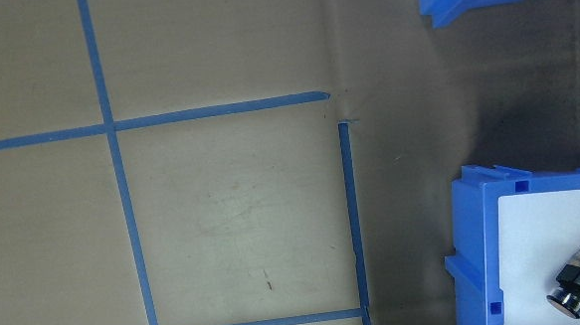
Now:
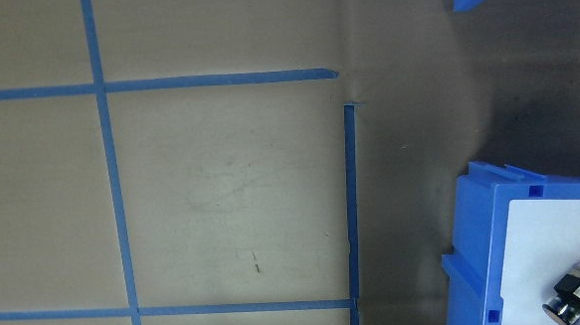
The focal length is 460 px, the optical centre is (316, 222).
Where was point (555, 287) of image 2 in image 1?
[557, 278]
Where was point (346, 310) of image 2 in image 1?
[358, 319]
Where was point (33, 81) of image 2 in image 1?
[48, 128]
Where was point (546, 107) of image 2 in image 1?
[529, 108]
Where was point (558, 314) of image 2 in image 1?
[562, 303]
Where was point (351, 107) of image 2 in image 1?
[345, 125]
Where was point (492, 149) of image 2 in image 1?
[483, 152]
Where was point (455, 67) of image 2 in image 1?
[439, 78]
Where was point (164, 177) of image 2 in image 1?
[175, 206]
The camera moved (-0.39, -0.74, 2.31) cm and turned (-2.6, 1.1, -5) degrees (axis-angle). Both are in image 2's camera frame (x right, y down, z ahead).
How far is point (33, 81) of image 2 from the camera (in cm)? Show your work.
Match in image 1: (48, 128)
Lens distortion: small
Corrected for the turn = (48, 128) rotated by (2.6, -1.1, 5) degrees = (43, 81)
Shift in x = 43 - 33 = 10 px
Pixels from centre = 43 - 316 = -273 px
Depth = (focal length * move right - pixels from centre * move ahead) / shift = (460 * (-0.39) - (-273) * 2.31) / 10 = (-179.4 - (-630.63)) / 10 = 451.23 / 10 = 45.1 cm
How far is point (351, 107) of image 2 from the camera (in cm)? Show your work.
Match in image 1: (345, 125)
Lens distortion: small
Corrected for the turn = (345, 125) rotated by (2.6, -1.1, 5) degrees = (346, 106)
Shift in x = 346 - 351 = -5 px, too small to triangulate
Depth ≈ 44.5 cm
